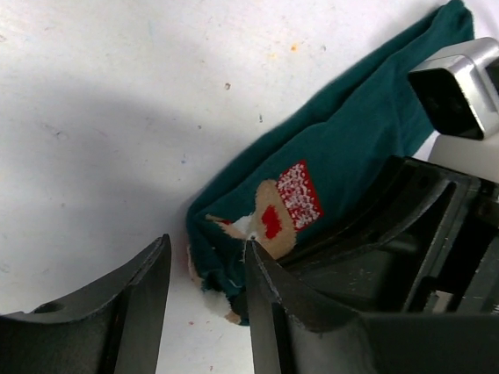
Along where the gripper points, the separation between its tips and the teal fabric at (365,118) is 3.5 inches.
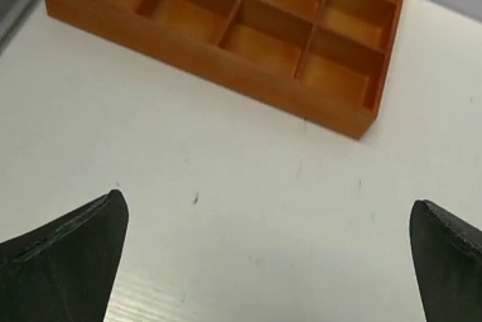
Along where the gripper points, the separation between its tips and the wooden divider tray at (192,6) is 15.3 inches.
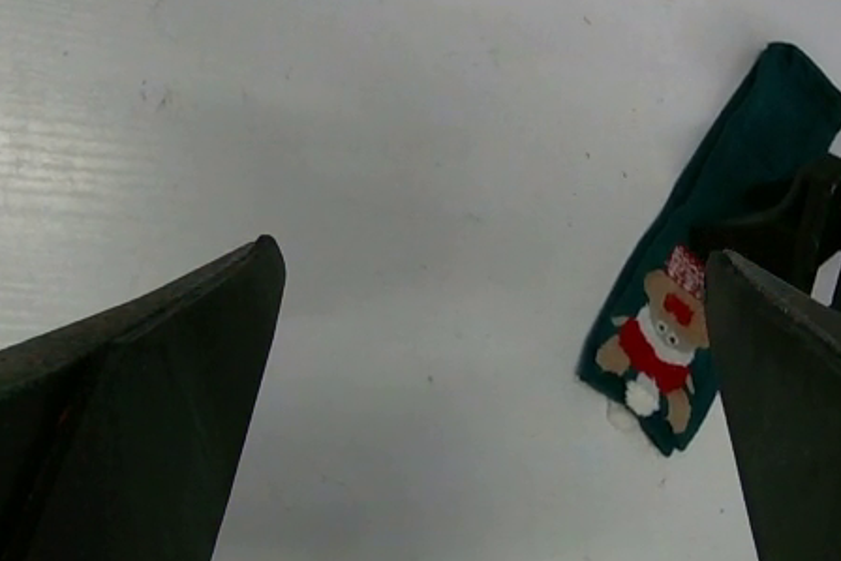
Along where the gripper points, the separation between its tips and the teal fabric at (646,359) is 3.6 inches.
